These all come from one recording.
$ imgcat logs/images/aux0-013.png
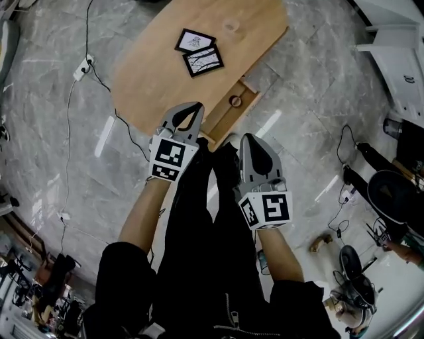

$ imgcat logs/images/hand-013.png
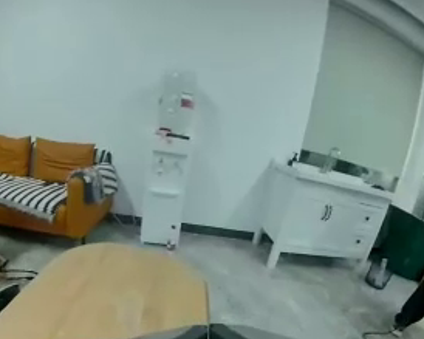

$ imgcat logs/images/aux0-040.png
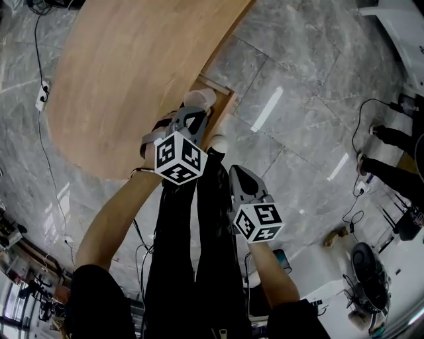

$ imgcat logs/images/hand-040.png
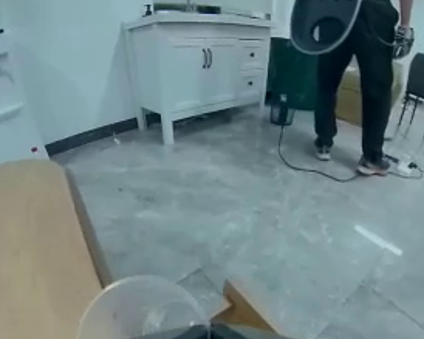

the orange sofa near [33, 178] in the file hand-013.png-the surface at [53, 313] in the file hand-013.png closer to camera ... The surface at [53, 313] in the file hand-013.png.
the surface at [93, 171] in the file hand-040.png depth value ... 4 feet.
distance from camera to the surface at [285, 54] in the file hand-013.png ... 6 feet.
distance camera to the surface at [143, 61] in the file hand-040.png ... 5 feet.
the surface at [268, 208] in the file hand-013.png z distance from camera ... 6 feet.
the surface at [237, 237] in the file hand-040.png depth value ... 3 feet.
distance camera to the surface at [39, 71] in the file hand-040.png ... 4 feet.
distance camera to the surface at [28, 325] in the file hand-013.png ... 1 foot.
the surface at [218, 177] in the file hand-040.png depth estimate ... 4 feet.
